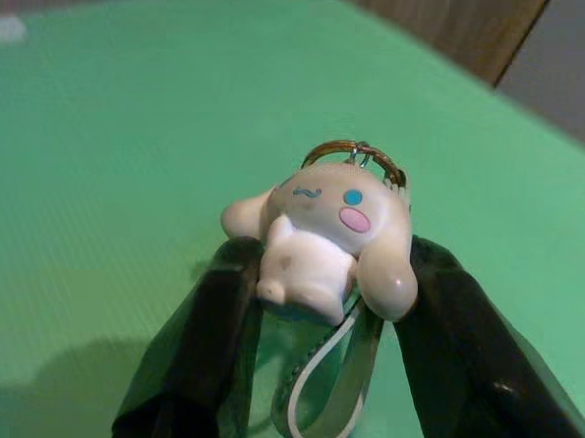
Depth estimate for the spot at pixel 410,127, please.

about 225 millimetres

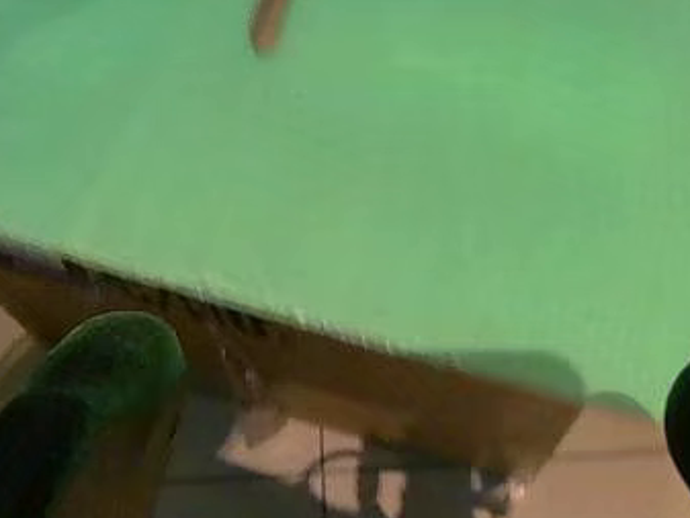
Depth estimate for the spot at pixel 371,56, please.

about 205 millimetres

